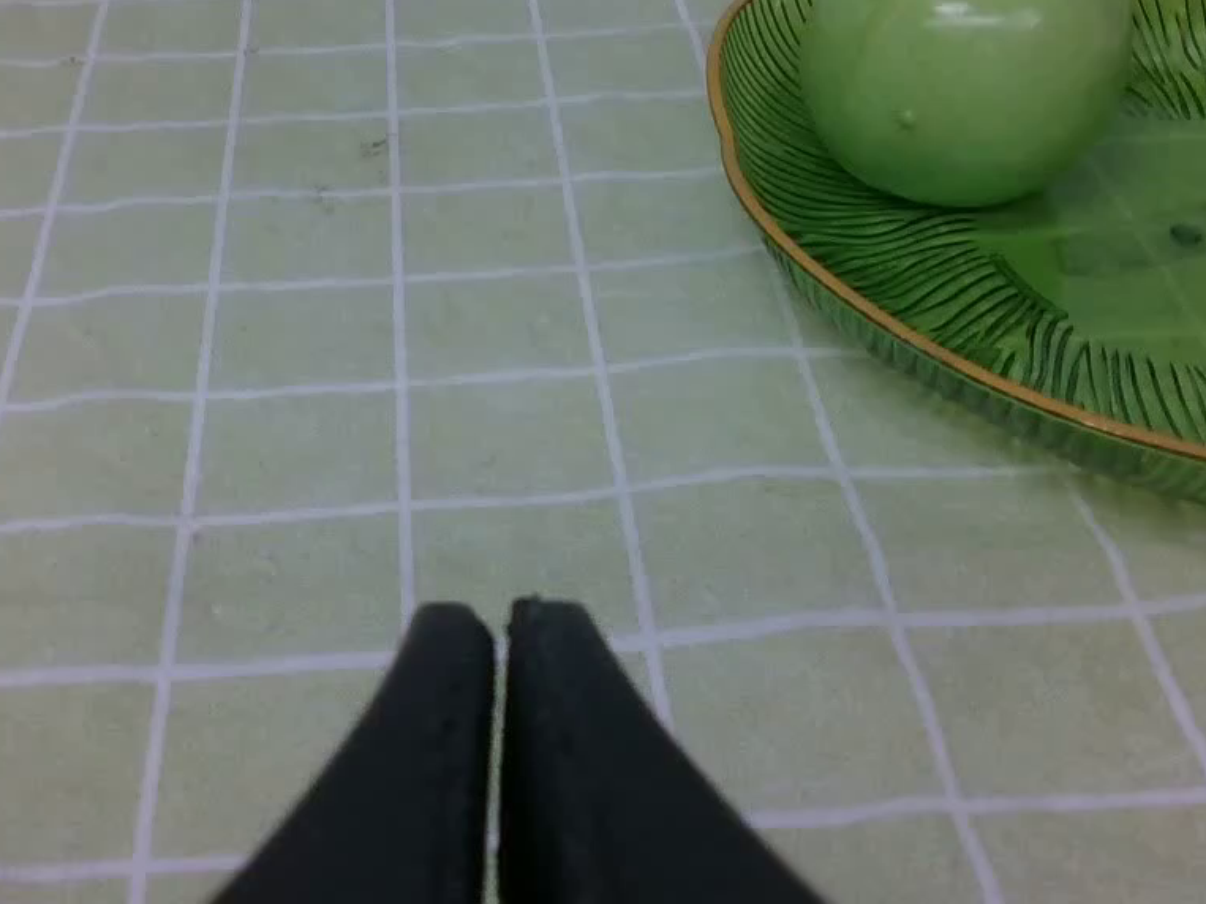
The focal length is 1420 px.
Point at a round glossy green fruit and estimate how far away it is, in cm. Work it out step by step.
Pixel: (960, 51)
Edges: (805, 38), (1129, 49)
Apparent size = √((1129 - 805)² + (49 - 38)²) = 324 px
True size ≈ 7.6 cm
Depth = focal length · true size / apparent size = 1420 · 7.6 / 324 = 33.3 cm
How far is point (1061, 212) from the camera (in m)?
0.380
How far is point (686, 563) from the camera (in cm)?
29.9
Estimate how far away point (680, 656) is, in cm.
28.3
